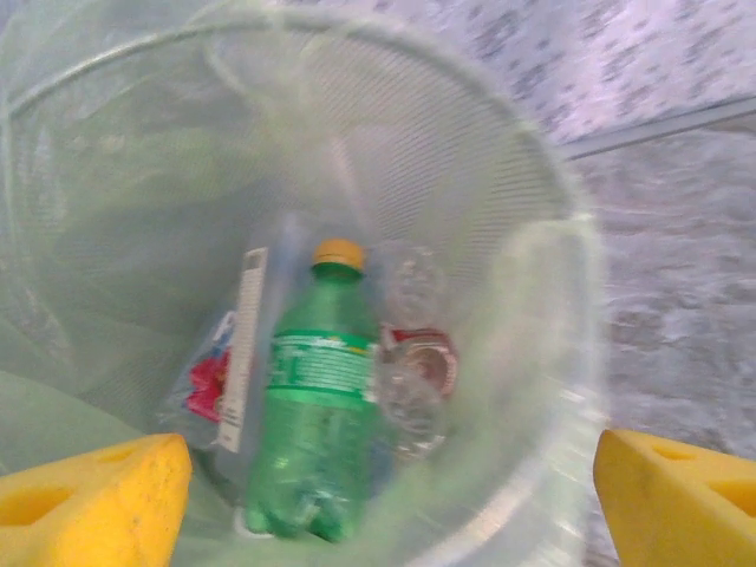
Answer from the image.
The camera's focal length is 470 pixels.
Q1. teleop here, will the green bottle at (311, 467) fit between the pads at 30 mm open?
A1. No

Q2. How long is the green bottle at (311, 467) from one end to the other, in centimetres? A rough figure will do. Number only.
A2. 16

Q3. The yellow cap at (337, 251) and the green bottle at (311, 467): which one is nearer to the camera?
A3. green bottle

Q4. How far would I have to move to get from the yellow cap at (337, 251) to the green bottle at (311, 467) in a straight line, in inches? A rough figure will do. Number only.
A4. 5

